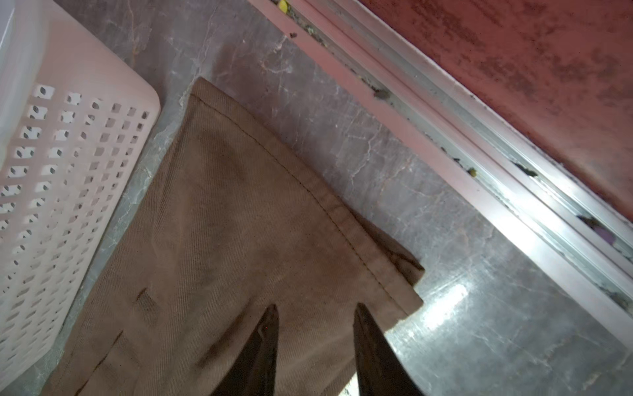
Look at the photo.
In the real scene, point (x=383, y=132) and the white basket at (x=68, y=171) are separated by 21.1 cm, point to point.
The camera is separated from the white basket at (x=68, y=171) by 14.1 cm.
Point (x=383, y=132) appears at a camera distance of 16.5 cm.
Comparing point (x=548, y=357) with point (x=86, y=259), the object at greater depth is point (x=86, y=259).
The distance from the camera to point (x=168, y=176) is 18.2 cm.
